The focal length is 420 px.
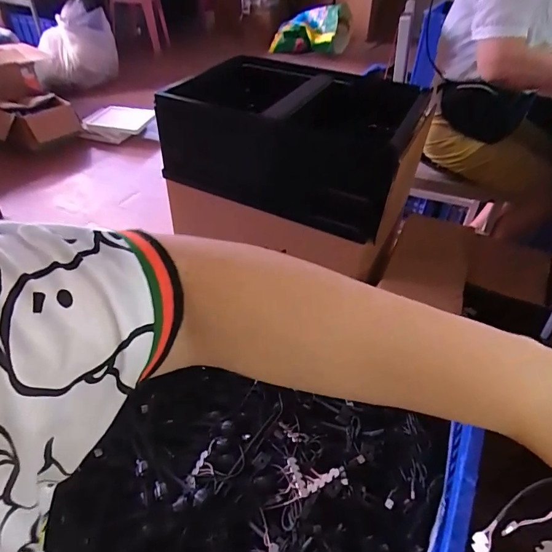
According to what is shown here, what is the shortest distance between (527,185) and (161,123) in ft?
3.733

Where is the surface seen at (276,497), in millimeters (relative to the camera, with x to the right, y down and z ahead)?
(2, 366, 686)

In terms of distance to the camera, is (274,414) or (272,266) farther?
(274,414)

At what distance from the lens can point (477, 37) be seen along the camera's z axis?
3.461 feet

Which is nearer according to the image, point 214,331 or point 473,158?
point 214,331

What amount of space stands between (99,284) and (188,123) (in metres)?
0.956

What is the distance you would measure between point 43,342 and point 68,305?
19mm

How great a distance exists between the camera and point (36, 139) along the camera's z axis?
2226 mm

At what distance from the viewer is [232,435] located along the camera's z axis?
0.769m

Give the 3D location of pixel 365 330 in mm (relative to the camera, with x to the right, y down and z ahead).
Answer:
(51, 31, 239)

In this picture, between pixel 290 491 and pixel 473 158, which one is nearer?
pixel 290 491

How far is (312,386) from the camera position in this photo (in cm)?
25.1

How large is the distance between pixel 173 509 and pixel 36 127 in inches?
85.47

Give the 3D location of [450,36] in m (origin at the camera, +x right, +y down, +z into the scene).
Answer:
(0.484, -0.662, 1.149)

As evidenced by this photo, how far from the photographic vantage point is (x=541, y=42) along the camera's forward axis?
1.117 meters

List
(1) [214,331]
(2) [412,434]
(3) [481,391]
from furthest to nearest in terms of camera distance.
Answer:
(2) [412,434] → (1) [214,331] → (3) [481,391]

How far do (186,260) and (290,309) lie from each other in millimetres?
67

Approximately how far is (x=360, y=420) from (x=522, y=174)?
0.990m

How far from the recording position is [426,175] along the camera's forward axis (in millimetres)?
1302

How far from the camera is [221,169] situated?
1.088m

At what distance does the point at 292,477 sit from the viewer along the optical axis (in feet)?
2.289

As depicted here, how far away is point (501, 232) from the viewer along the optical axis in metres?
1.309

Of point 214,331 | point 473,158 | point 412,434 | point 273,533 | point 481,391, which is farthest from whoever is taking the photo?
point 473,158
